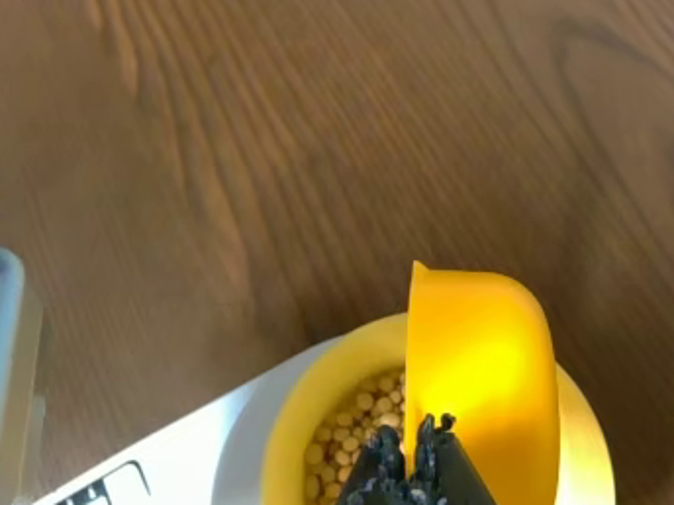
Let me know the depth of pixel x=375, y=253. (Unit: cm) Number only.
33.8
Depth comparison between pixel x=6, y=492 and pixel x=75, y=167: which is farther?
pixel x=75, y=167
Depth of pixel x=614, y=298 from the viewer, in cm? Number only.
31.4
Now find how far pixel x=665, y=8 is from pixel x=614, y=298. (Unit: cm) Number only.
20.2
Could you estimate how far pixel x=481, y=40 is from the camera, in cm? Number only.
38.8
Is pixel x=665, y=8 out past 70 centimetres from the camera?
No
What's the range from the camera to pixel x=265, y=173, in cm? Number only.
36.5
